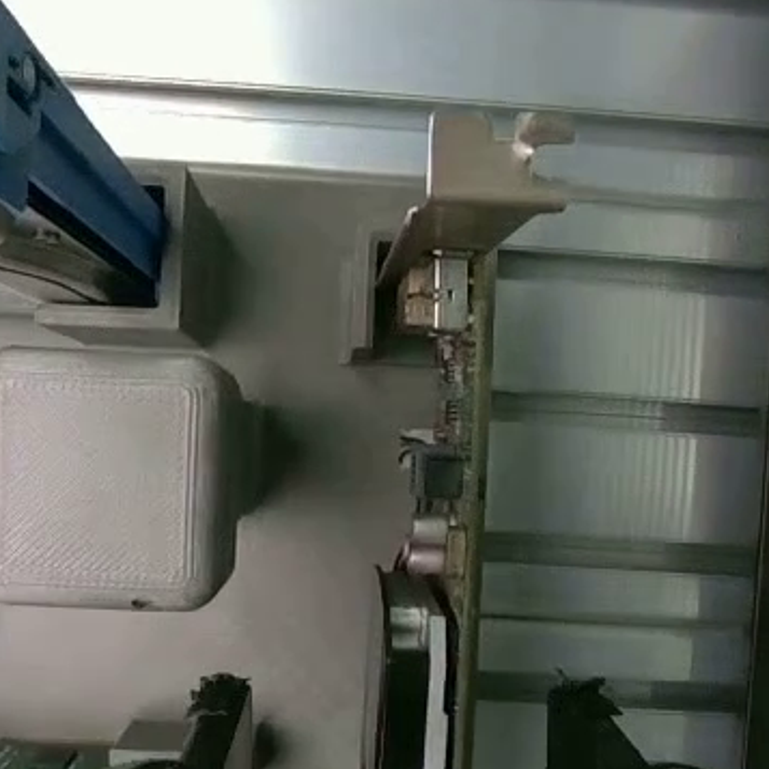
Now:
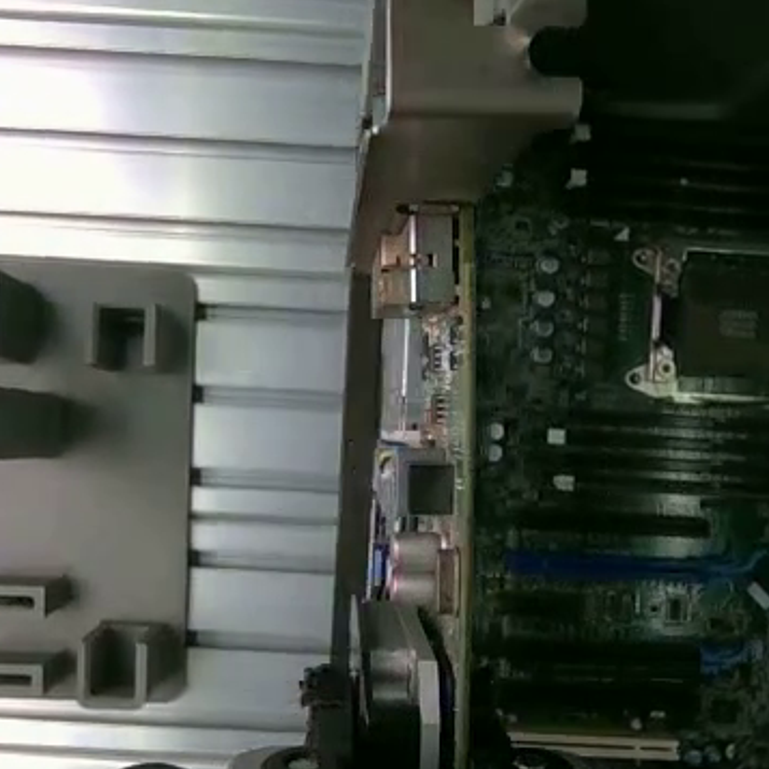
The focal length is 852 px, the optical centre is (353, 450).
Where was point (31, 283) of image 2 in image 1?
[216, 211]
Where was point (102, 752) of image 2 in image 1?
out of view
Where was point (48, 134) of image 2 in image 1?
out of view
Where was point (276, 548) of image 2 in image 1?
[623, 669]
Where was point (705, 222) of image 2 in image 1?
out of view
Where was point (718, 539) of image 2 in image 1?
out of view
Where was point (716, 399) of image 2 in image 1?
out of view
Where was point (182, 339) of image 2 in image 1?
hidden
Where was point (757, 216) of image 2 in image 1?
out of view
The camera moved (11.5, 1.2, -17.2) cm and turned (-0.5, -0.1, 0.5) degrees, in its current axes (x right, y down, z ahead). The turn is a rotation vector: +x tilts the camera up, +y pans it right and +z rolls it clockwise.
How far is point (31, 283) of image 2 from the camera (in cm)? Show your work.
Same point in image 1: (216, 211)
Lens distortion: small
Corrected for the turn = (216, 211) rotated by (0.5, 0.1, -0.5) degrees = (215, 204)
Shift in x = 215 - 31 = 184 px
Pixels from centre = 215 - 353 = -138 px
Depth = (focal length × move right - pixels from centre × move ahead) / shift = (852 × 11.5 - (-138) × (-17.2)) / 184 = (9798 - 2373.6) / 184 = 7424.4 / 184 = 40.4 cm
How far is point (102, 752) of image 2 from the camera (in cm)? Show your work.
Same point in image 1: out of view, so can't triangulate
Depth ≈ 41.7 cm
